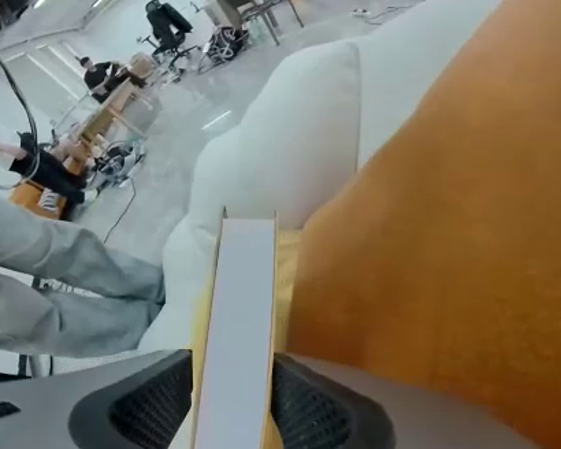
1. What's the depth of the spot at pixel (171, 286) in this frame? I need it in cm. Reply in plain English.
About 36.9 centimeters.
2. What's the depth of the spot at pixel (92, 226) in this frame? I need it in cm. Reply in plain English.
About 114.9 centimeters.
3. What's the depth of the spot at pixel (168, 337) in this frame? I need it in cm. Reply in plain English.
About 31.5 centimeters.
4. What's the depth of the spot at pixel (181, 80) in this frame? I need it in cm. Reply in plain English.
About 212.0 centimeters.
